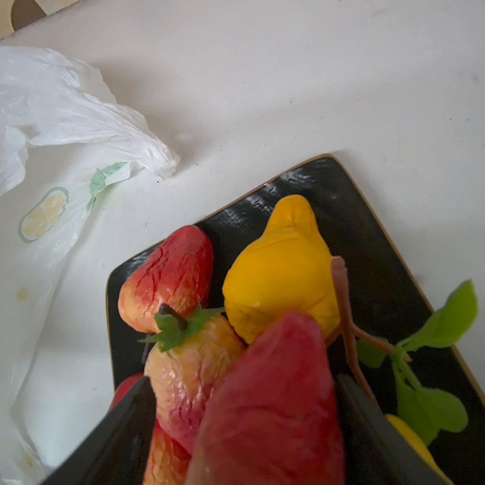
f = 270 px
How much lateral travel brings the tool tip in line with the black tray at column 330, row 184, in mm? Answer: right: 62
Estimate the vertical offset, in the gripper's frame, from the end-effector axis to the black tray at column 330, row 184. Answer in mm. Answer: up: 38
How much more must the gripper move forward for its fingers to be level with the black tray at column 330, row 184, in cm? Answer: 11.6
